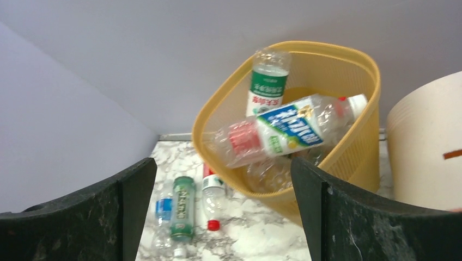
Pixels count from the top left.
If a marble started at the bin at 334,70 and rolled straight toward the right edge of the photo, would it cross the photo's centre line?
no
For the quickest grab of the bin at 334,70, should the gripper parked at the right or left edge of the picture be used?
right
